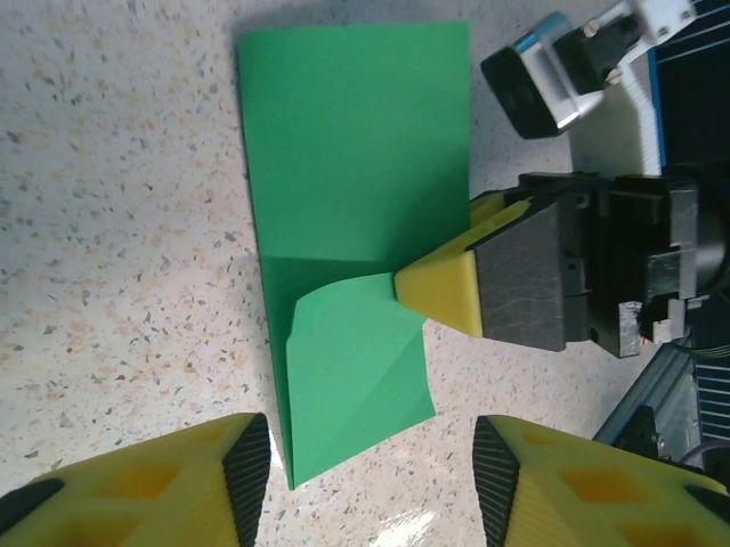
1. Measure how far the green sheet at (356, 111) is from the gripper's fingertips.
13.6 cm
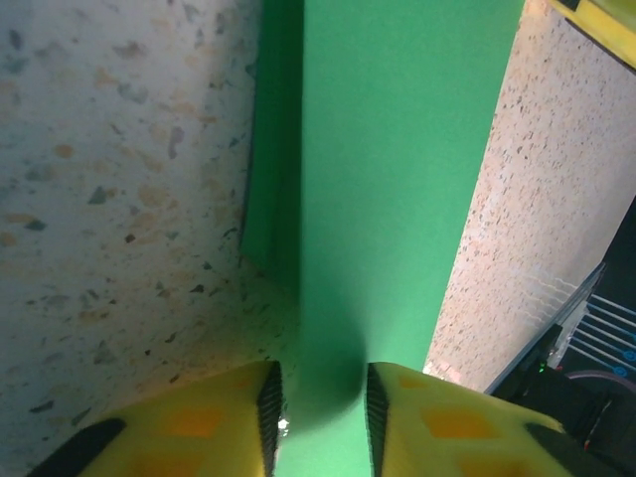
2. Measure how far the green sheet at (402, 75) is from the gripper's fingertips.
7.3 cm
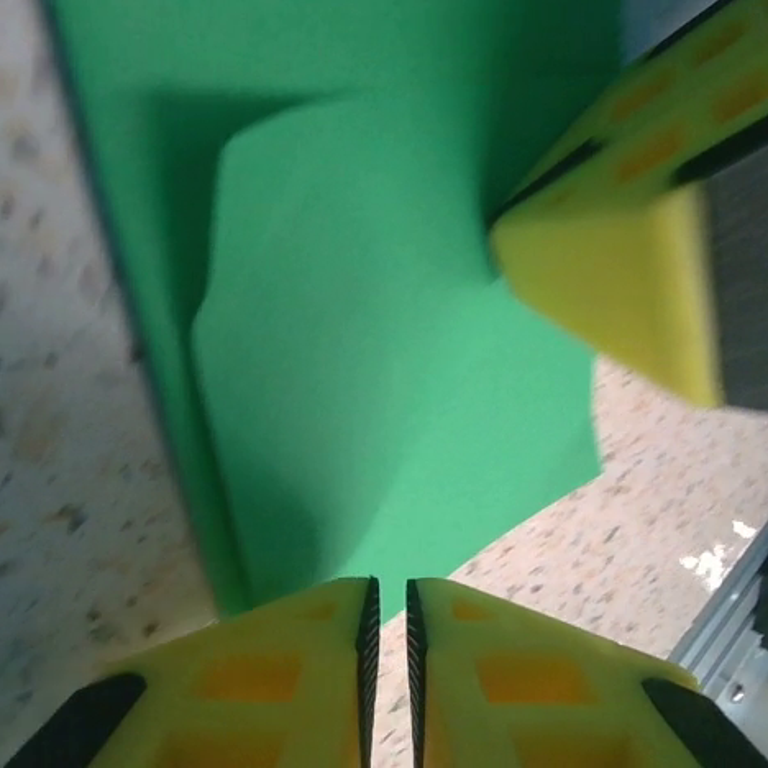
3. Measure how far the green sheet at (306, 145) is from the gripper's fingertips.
6.5 cm
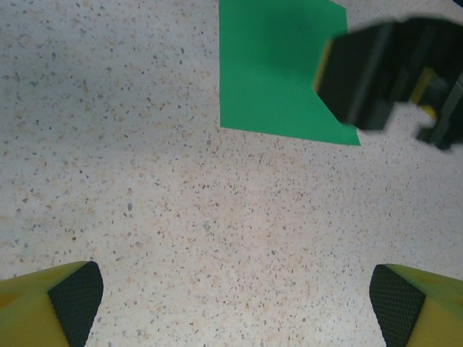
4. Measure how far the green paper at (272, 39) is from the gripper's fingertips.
27.7 cm
